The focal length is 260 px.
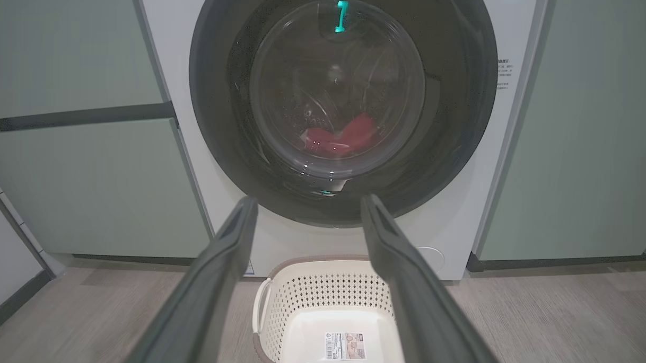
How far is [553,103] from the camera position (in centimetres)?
46.0

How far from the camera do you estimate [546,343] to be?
546 millimetres

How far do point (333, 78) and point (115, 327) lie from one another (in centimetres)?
83.8

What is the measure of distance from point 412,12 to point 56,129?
0.775m

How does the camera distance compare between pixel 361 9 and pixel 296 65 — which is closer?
pixel 361 9

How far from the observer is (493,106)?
415mm

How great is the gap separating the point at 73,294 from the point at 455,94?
1164 mm

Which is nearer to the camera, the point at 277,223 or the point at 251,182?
the point at 251,182

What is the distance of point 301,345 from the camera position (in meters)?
0.576

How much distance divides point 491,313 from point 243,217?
75.2cm

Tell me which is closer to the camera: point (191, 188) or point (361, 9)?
point (361, 9)

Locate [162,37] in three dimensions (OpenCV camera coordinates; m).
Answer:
(-0.277, -0.249, 0.437)

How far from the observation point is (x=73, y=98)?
1.688ft

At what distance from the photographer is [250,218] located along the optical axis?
0.328 feet

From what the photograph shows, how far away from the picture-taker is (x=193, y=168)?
0.564 metres

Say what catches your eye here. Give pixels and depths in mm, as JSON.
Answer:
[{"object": "white washing machine", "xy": [455, 220], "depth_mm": 579}, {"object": "cream basket", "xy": [296, 300], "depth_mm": 632}]

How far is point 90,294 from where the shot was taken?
29.51 inches

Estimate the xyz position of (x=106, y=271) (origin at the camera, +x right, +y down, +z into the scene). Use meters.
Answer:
(-0.735, 0.307, 0.833)
